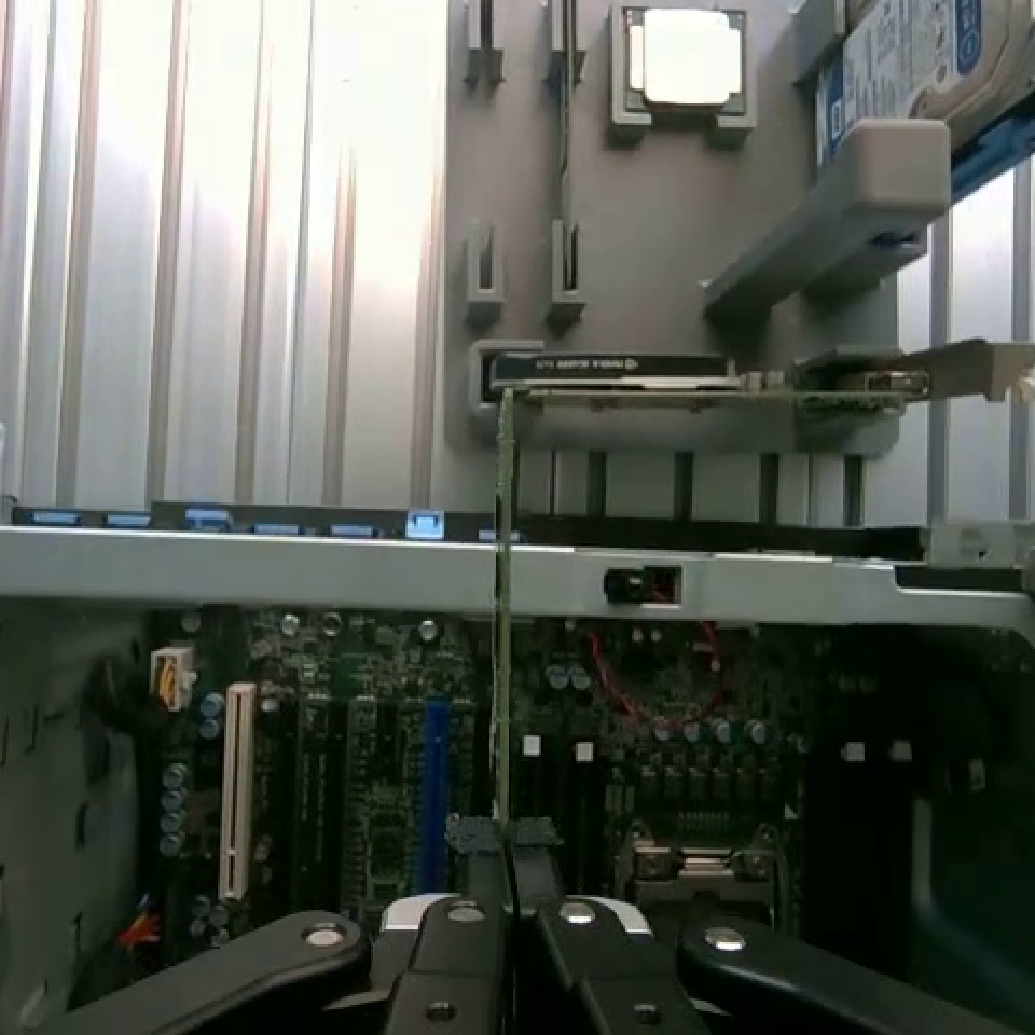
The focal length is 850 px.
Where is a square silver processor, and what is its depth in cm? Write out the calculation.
Pixel: (684, 52)
Opposite edges: (630, 59), (742, 59)
Span in the image = 742 - 630 = 112 px
True span ≈ 5.0 cm
Distance from the camera = focal length · true span / span in the image = 850 · 5.0 / 112 = 37.9 cm
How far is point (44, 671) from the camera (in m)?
0.263
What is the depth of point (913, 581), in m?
0.235
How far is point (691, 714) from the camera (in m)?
0.364
